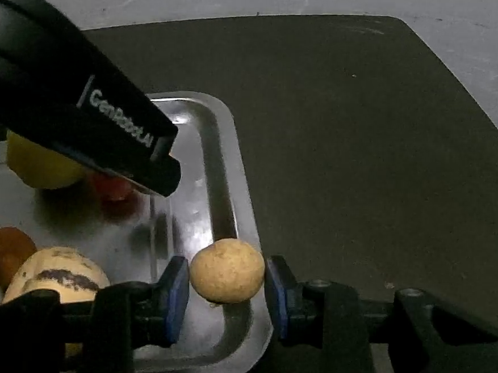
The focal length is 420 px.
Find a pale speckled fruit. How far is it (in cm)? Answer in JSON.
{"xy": [227, 271], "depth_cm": 12.7}
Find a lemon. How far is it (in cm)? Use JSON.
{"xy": [38, 166], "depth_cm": 22.0}
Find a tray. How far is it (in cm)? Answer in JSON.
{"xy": [224, 340], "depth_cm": 20.2}
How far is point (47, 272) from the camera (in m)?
0.159
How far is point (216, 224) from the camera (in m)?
0.251
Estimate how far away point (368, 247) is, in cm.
23.9
